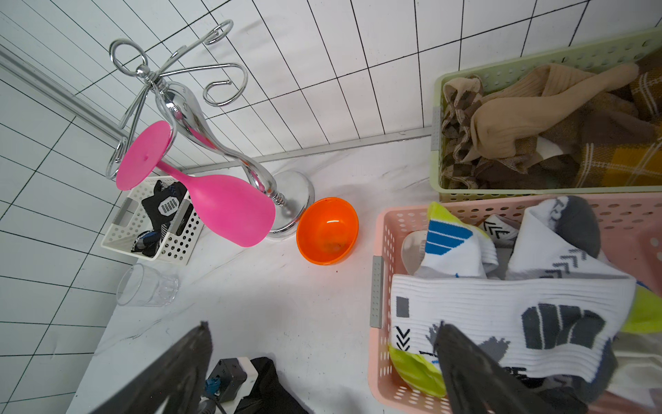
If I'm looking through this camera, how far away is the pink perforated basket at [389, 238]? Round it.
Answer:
It's roughly 34 centimeters from the lens.
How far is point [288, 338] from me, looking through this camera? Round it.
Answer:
I'd say 39 centimeters.
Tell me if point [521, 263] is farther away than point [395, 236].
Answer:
no
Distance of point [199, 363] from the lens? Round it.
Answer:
About 9 centimeters.
